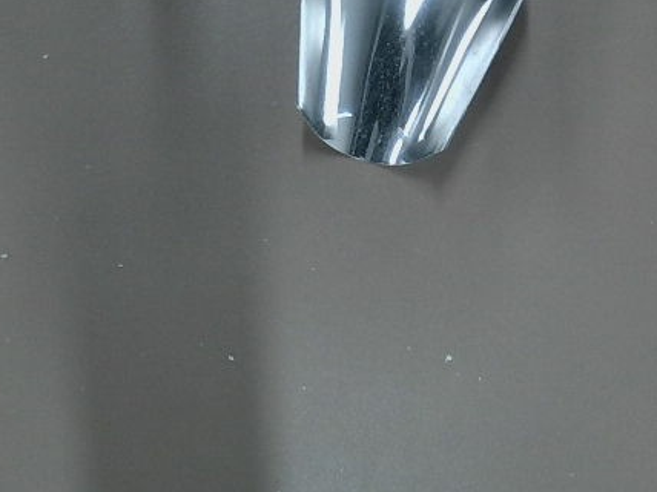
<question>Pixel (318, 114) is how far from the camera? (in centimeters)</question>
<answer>30.9 centimeters.</answer>
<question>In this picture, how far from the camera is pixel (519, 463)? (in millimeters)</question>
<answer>It's 326 millimeters away.</answer>
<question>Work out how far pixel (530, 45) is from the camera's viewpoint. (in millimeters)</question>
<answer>It's roughly 319 millimeters from the lens.</answer>
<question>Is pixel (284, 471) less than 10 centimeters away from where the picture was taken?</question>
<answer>No.</answer>
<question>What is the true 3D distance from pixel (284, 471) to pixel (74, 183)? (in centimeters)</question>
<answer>Around 16.6 centimeters.</answer>
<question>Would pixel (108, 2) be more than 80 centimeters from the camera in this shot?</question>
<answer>No.</answer>
